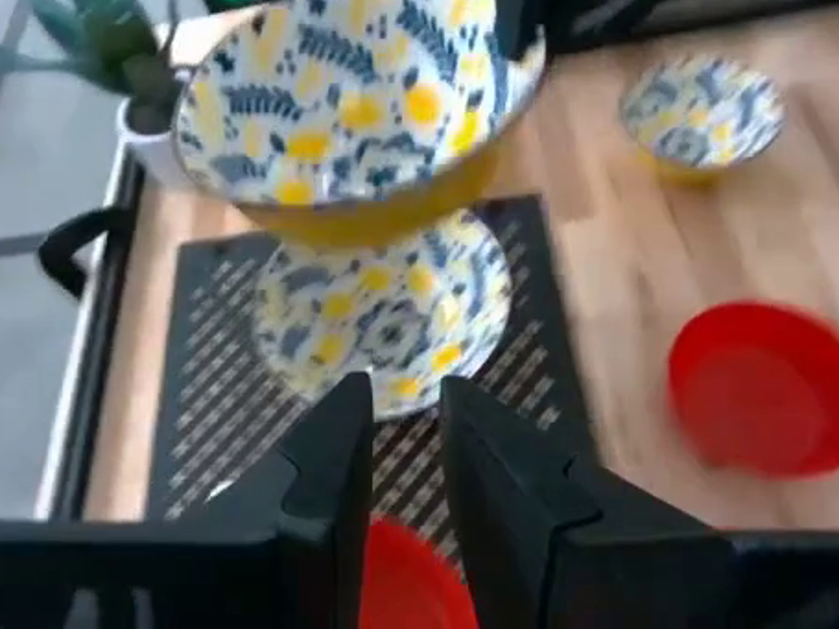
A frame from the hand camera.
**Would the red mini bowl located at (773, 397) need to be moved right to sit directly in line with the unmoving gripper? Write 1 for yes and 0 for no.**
0

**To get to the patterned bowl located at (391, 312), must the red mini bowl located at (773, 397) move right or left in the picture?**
left

